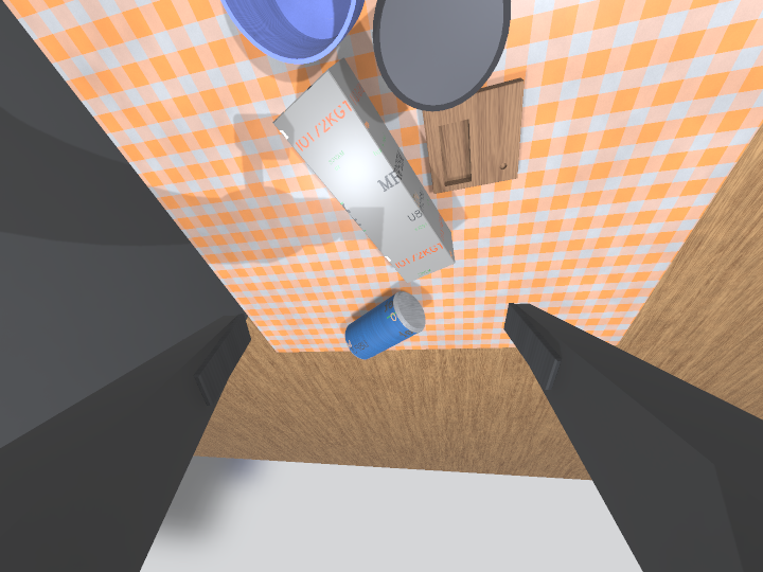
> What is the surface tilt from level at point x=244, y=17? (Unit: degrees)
87
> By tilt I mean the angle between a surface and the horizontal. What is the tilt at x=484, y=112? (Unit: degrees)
0
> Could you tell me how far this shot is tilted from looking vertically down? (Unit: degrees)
45
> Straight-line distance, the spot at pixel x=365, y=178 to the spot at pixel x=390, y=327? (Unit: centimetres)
22
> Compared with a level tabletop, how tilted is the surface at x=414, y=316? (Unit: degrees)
90
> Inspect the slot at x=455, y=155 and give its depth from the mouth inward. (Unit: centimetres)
1
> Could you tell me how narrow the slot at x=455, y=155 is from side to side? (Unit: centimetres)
3
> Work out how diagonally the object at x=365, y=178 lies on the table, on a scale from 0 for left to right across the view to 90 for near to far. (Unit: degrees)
55
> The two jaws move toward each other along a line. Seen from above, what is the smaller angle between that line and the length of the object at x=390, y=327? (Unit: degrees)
47
